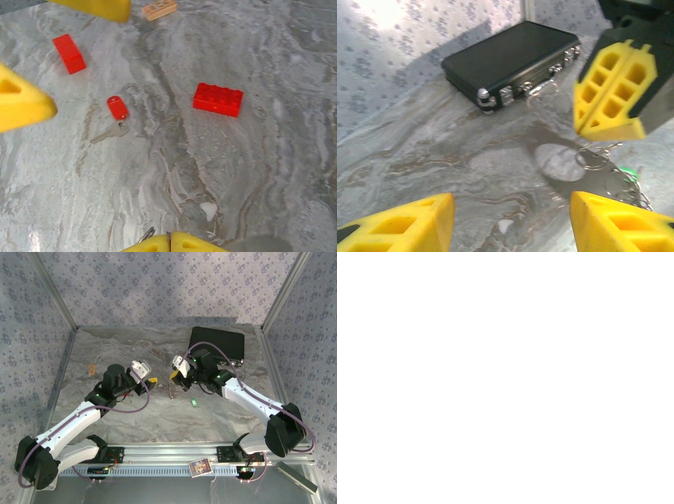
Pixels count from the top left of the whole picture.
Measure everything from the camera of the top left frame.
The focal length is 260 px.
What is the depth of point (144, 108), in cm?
37.2
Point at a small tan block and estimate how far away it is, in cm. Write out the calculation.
Location: (159, 9)
Endpoints: (144, 15), (175, 2)
Span in the image = sqrt((175 - 144)^2 + (15 - 2)^2) = 34 px
Real span: about 6.5 cm
Depth = focal length * real span / span in the image = 260 * 6.5 / 34 = 49.7 cm
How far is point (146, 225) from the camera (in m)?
0.29
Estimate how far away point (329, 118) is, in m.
0.35
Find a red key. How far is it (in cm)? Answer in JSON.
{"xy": [116, 109], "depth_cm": 36.8}
